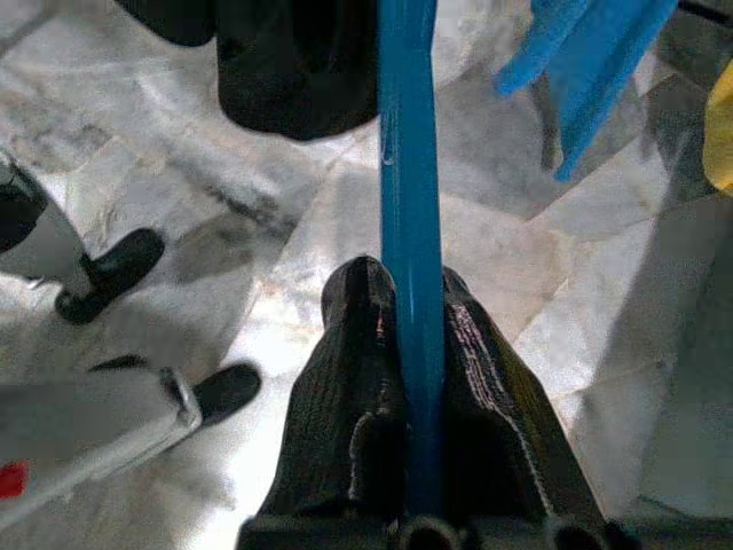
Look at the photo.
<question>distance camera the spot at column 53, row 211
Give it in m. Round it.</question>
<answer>about 0.47 m</answer>
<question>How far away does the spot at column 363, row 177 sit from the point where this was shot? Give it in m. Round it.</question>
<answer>about 0.80 m</answer>
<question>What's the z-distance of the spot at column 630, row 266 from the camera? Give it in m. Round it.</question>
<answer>about 0.81 m</answer>
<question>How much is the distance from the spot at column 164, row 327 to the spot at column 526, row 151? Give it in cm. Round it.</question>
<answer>about 69 cm</answer>
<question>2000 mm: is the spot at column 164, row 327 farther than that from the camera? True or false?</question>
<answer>false</answer>
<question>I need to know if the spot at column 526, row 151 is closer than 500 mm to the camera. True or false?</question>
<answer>false</answer>
